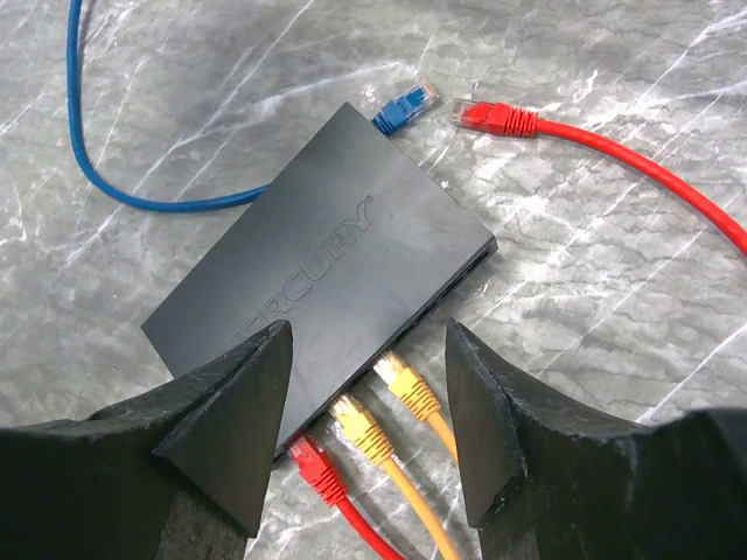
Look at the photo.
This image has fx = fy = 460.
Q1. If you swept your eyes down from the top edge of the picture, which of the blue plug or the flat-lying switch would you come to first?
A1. The blue plug

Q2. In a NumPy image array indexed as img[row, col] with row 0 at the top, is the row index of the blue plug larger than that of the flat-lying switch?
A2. No

